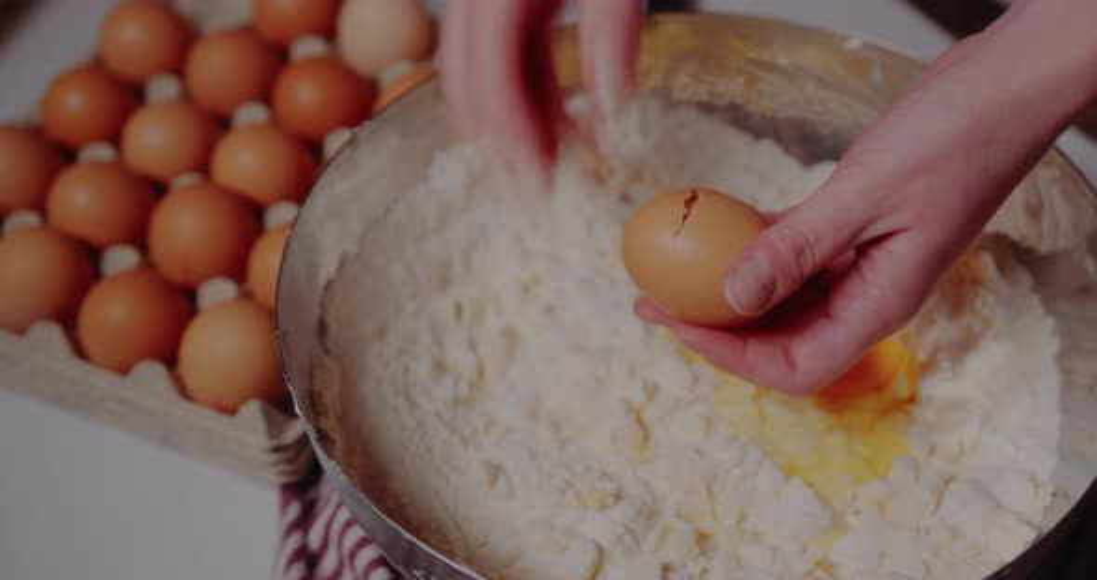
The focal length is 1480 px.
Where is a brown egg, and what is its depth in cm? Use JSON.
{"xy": [688, 251], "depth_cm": 49.0}
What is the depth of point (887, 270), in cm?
47.5
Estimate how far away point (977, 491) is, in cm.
50.1
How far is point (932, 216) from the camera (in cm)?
46.6
